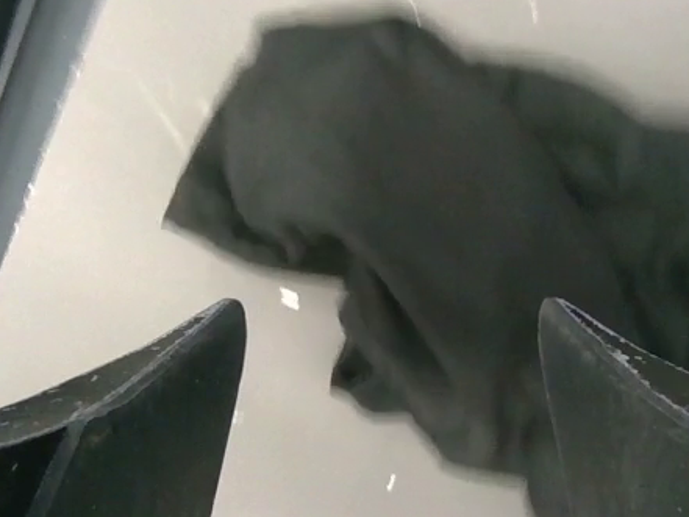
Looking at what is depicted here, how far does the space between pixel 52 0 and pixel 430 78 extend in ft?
0.50

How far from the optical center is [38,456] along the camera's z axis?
6.9cm

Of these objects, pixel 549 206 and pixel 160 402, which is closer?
pixel 160 402

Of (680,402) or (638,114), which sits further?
(638,114)

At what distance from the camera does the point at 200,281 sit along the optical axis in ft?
0.85

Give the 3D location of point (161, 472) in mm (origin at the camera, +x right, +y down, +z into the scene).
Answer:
(-29, 34, 101)

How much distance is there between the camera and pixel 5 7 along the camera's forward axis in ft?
0.82

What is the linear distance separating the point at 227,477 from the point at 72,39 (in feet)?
0.63

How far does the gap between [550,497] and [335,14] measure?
18.9 cm

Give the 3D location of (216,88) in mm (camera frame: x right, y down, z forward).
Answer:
(-48, -64, 234)

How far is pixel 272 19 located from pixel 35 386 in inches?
7.83

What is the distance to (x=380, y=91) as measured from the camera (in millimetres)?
200

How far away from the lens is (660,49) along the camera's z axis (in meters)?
0.19

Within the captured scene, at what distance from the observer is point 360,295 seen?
0.21 m

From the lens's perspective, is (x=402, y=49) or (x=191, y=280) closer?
(x=402, y=49)

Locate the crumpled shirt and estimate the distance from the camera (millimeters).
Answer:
[530,261], 198 millimeters

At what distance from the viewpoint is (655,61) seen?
19.0 centimetres

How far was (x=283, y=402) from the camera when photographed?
0.862ft
